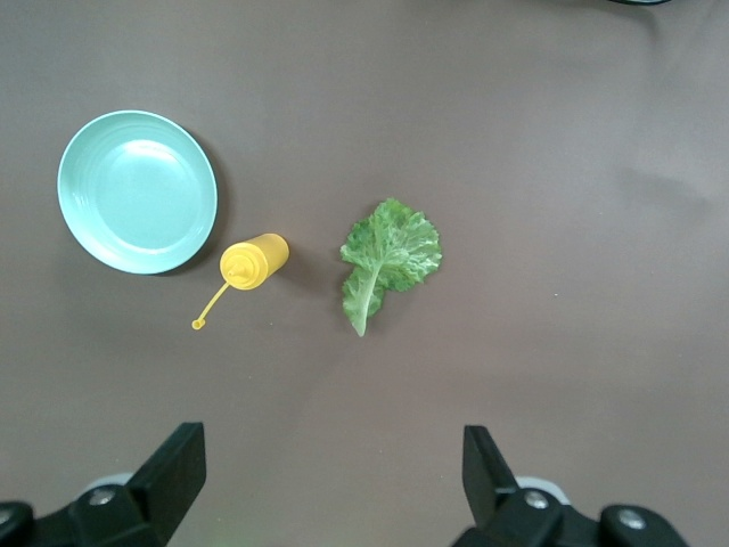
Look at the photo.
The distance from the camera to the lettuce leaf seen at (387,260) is 22in.
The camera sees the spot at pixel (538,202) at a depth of 22in.
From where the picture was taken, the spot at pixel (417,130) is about 22in away.
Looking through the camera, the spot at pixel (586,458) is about 24in away.
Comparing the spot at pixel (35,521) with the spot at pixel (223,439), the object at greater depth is the spot at pixel (223,439).
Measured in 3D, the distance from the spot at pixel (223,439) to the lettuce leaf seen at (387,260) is 14in.
